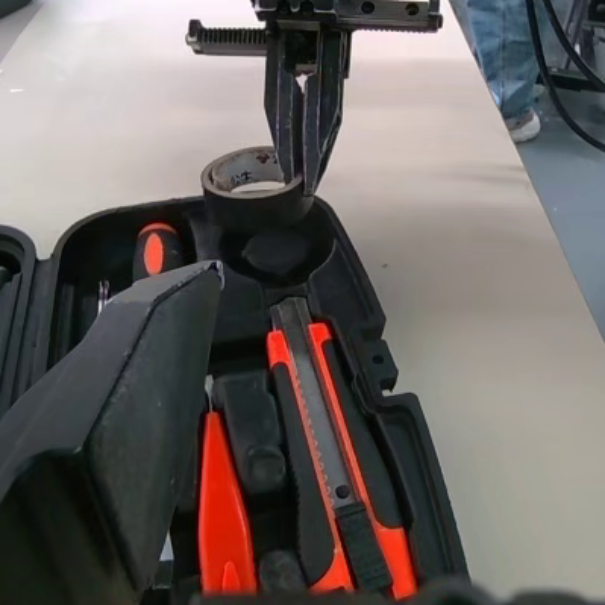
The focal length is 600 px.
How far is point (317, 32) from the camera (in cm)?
26.7
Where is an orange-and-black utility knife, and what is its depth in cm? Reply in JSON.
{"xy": [352, 539], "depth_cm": 20.3}
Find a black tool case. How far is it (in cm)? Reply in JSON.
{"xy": [87, 507], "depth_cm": 6.1}
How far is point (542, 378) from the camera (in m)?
0.28
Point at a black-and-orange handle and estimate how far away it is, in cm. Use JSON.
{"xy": [159, 250], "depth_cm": 29.1}
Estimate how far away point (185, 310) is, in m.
0.09
